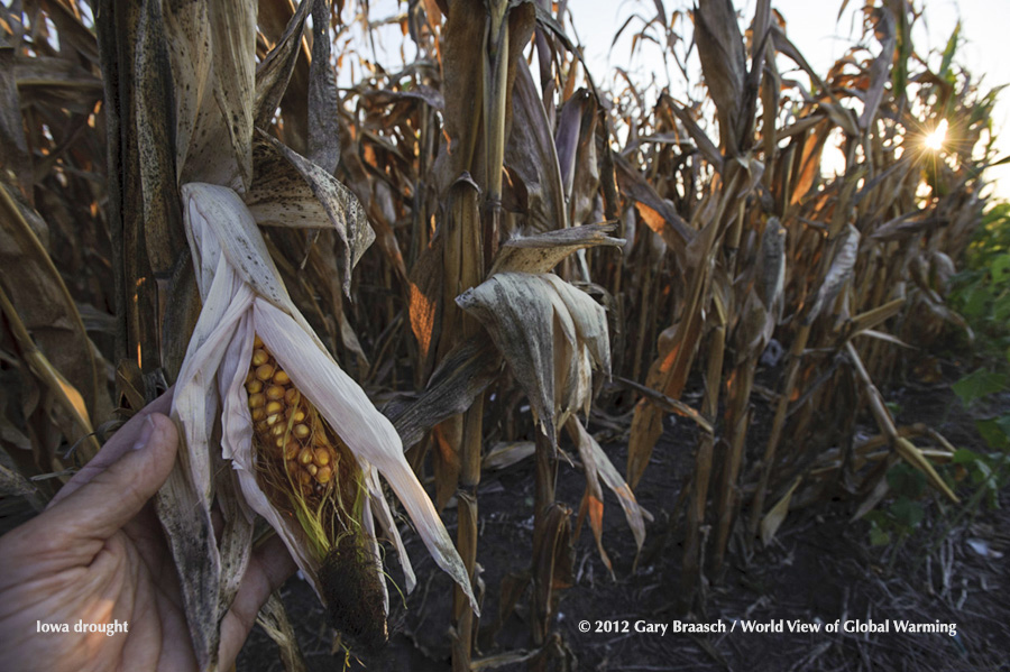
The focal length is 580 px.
Quick check: how far is the shriveled ear of corn at (293, 425) from the dried corn leaf at (297, 356)?
Options: 4.3 cm | 6.2 cm
Answer: 4.3 cm
Depth reading at the shriveled ear of corn at (293, 425)?
Options: 13.0 cm | 28.6 cm | 2.7 cm | 5.9 cm
Answer: 28.6 cm
Tell me the distance from the camera to the spot at (165, 94).
Options: 75.5 cm | 44.7 cm | 26.4 cm | 127.6 cm
Answer: 26.4 cm
Depth to the dried corn leaf at (297, 356), please.
Options: 44.2 cm | 26.3 cm
Answer: 26.3 cm
Distance of the spot at (297, 530) from the lens?
Options: 13.7 cm | 29.7 cm
Answer: 29.7 cm
How far back from the lens is the spot at (208, 36)?
Options: 26.3 cm | 48.5 cm
Answer: 26.3 cm
